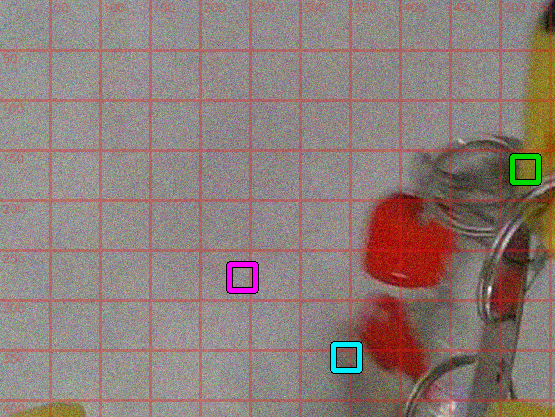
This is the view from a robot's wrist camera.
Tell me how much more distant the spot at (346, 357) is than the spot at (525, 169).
5.6 in
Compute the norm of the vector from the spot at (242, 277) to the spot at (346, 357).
2.0 in
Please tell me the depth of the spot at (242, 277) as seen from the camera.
10.9 in
